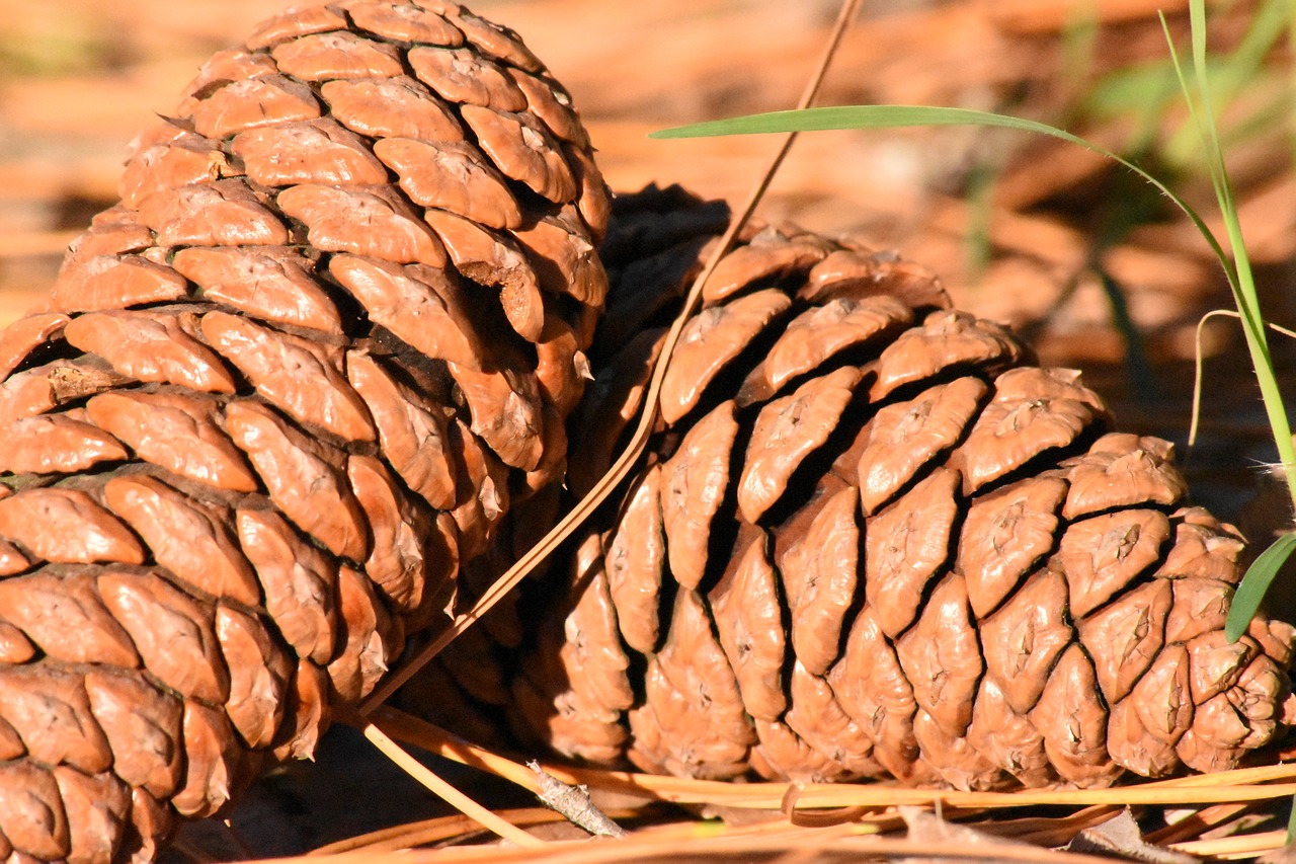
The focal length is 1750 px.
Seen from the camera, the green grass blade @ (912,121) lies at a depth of 206 millimetres.
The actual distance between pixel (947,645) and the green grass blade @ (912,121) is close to 62 millimetres.
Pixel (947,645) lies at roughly 203 millimetres from the camera.
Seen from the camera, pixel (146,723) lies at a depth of 184 millimetres.
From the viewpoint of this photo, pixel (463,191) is 204 millimetres away.
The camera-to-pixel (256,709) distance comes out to 190 millimetres.
